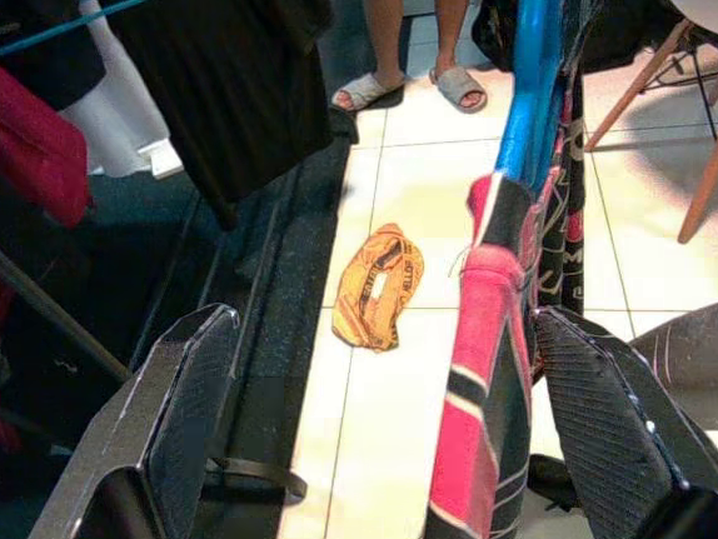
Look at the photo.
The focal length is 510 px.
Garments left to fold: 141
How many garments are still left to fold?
141 garments
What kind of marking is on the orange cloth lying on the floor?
It has dark printed lettering on it.
Estimate the camera's range to the spot at 40,523. Use m. Just the number.
0.064
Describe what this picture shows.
Seen from between two dark gripper fingers, an orange piece of fabric lies on a pale tiled floor, with hanging clothes around it and a person's feet in the background.
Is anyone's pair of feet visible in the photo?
Yes, a person's feet can be seen near the top.
More than 2 m between the camera and the point at 375,285?
no
